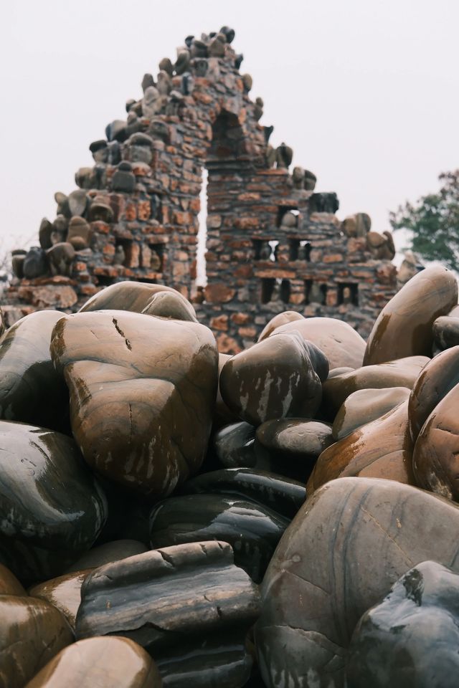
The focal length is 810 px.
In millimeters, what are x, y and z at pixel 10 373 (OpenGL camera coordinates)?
(-598, -81, -2221)

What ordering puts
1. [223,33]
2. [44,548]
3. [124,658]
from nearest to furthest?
[124,658]
[44,548]
[223,33]

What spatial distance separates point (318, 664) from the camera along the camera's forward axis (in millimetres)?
1450

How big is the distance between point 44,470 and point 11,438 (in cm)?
12

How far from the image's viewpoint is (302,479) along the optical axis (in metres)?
2.17

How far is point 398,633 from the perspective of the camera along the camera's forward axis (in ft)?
4.20

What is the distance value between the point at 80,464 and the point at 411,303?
121cm

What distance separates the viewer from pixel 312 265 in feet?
38.8

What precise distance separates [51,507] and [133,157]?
903 centimetres

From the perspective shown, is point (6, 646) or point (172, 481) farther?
point (172, 481)

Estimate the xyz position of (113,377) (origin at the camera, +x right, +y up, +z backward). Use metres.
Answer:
(-0.29, -0.08, -2.00)

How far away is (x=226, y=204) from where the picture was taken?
12.5 m

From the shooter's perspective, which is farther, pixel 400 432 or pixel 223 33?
pixel 223 33

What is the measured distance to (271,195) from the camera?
1221 centimetres

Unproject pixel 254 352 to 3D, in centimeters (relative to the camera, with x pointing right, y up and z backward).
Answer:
(7, -2, -220)

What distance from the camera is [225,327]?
1213 centimetres

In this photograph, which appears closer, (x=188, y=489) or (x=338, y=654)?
(x=338, y=654)

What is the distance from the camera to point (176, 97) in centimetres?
1091

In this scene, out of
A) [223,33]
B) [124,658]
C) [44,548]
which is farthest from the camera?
[223,33]

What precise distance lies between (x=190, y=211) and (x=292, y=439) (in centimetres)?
947

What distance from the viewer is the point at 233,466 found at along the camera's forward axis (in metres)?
2.20

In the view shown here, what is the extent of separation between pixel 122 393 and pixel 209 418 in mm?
333

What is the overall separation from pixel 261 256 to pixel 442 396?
419 inches
